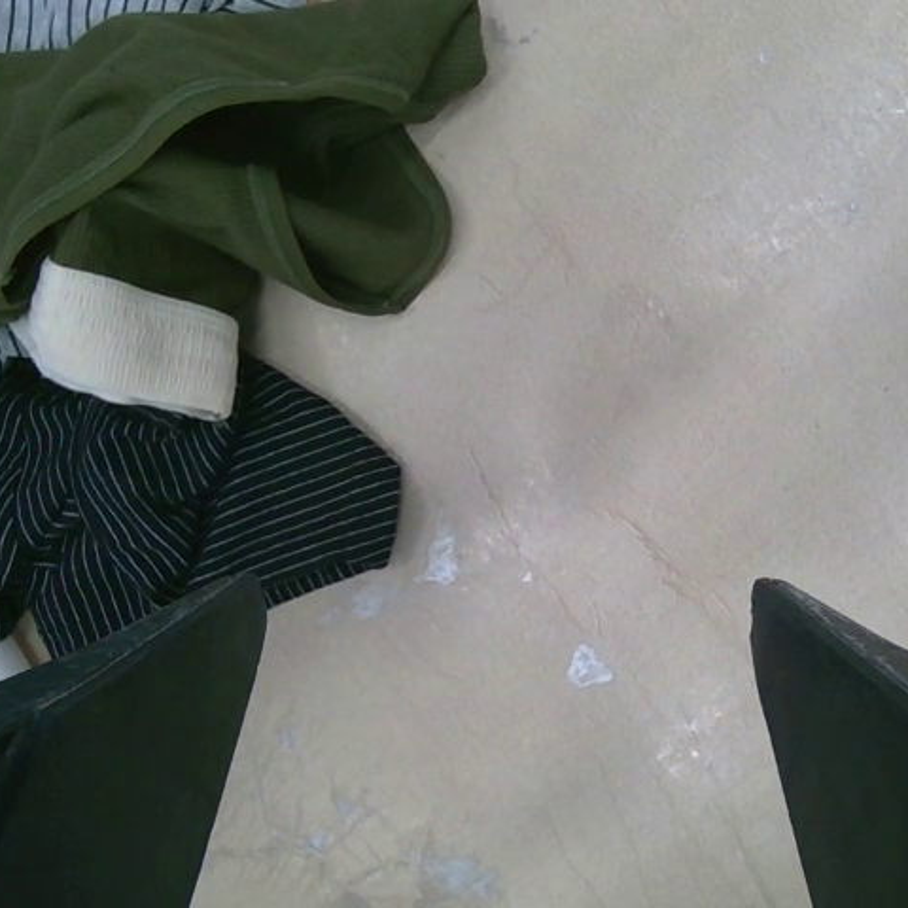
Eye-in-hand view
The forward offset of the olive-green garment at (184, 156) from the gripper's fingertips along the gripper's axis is 15.1 cm.
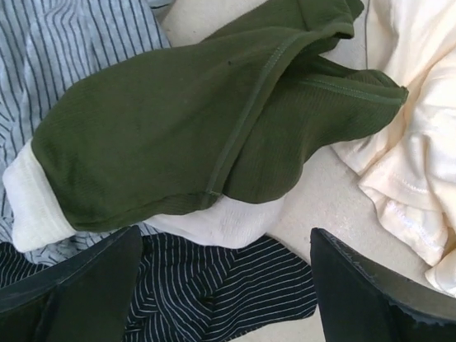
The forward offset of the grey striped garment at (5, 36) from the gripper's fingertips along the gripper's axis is 13.8 cm.
